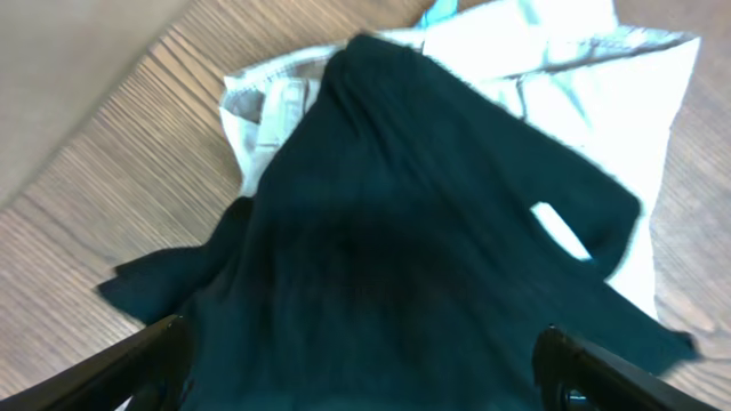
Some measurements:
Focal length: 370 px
How far to the side of the end effector does the cloth near (585, 74) lie? Reply in plain English.
=> Close to 112 millimetres to the right.
How much farther forward along the gripper's pointing direction is the cloth near (585, 74) than the fingertips? Reply in plain English.
=> 127 millimetres or so.
